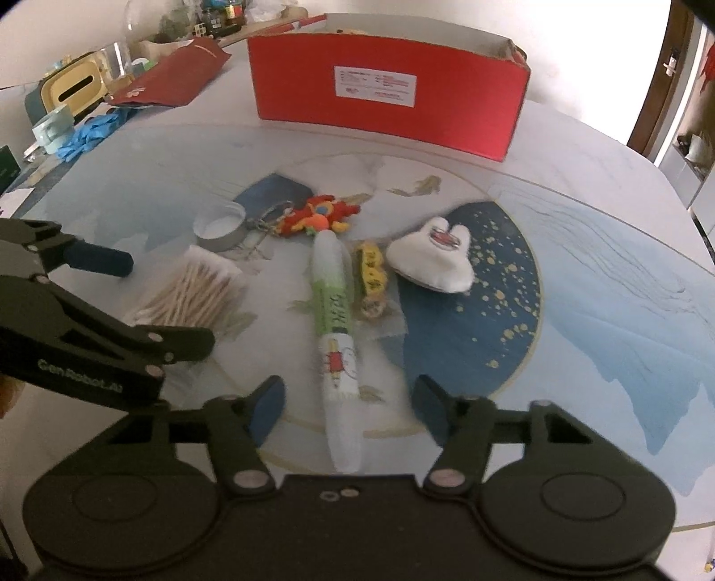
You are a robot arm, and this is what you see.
Check: point (355,410) nearer than 300 millimeters to camera?
=> yes
Estimate the distance between the camera and point (469,422). I need it in millimeters.
=> 80 millimeters
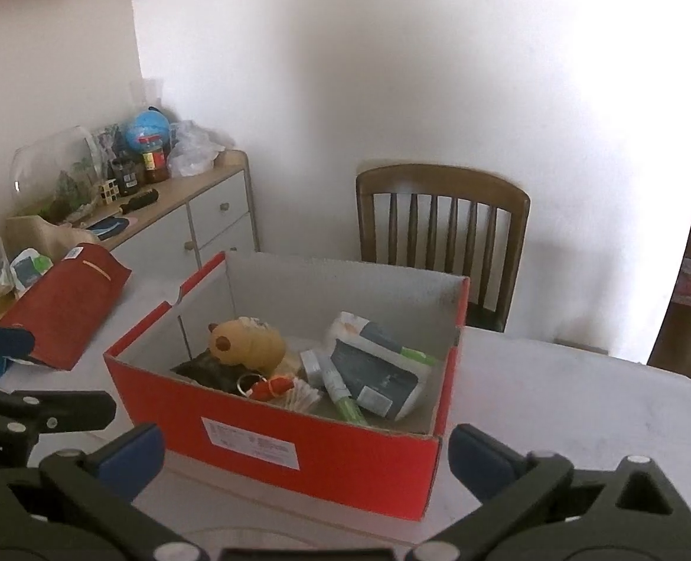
Check: point (212,304) nearer than 200 millimeters to camera?
=> no
Estimate the distance between the camera and point (341,481). I need it in millimeters.
=> 295 millimeters
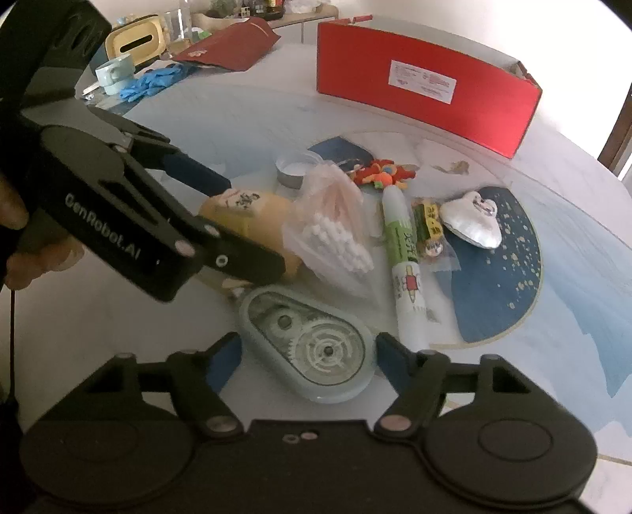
Check: point (483,301) nearer than 420 millimeters to camera?
=> yes
Estimate the distance between the camera and point (409,437). I need it in millimeters.
=> 52 millimeters
